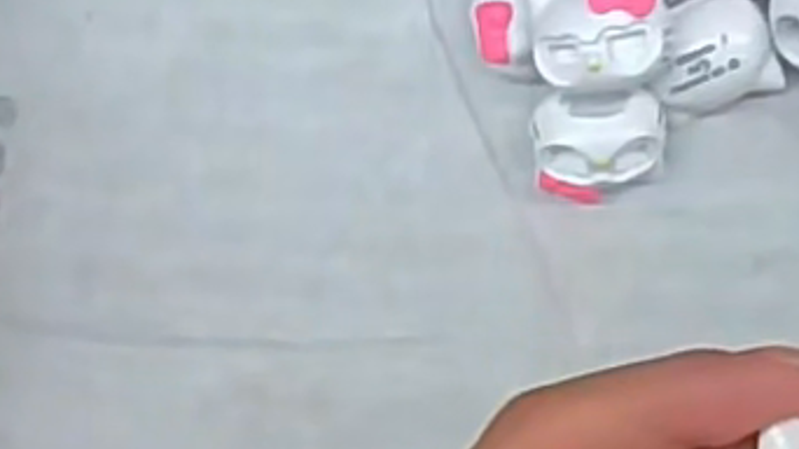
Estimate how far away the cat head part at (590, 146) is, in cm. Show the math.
Edges: (530, 142), (666, 142)
True size ≈ 2.6 cm
Size in pixels = 666 − 530 = 136 px
Focal length ≈ 1370 px
Depth = focal length × true size ÷ size in pixels = 1370 × 2.6 ÷ 136 = 26.2 cm
